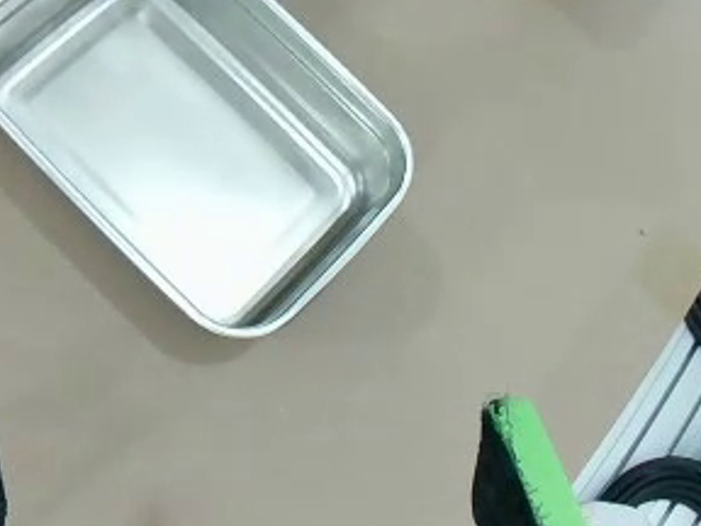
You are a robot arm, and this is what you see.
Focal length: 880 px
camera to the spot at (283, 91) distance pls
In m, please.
approx. 0.417 m
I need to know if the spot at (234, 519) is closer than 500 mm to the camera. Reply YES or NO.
YES
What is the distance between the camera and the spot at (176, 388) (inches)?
approx. 15.2 in
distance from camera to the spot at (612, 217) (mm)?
approx. 478 mm
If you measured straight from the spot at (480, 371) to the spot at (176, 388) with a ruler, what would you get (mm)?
approx. 150 mm
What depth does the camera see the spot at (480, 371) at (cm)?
approx. 43.5 cm
